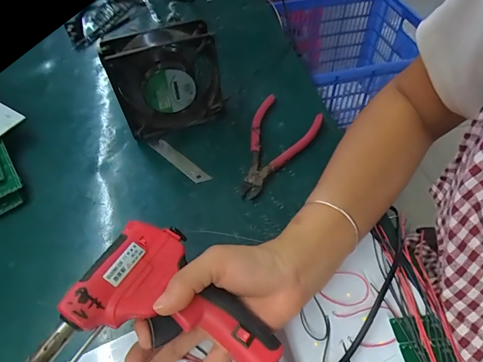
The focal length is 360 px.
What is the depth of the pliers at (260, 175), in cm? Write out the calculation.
Edge pixels: (321, 113), (243, 197)
Real span parallel to the image plane ≈ 14.0 cm
Apparent span = √((321 − 243)² + (197 − 113)²) = 115 px
Depth = focal length × real span / apparent span = 360 × 14.0 / 115 = 43.8 cm
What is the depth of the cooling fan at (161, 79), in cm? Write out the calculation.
Edge pixels: (114, 92), (219, 68)
Real span parallel to the image plane ≈ 13.2 cm
Apparent span = √((219 − 114)² + (92 − 68)²) = 108 px
Depth = focal length × real span / apparent span = 360 × 13.2 / 108 = 44.0 cm
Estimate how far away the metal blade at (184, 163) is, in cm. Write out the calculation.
Edge pixels: (152, 141), (204, 181)
Real span parallel to the image plane ≈ 8.2 cm
Apparent span = √((204 − 152)² + (181 − 141)²) = 66 px
Depth = focal length × real span / apparent span = 360 × 8.2 / 66 = 44.7 cm
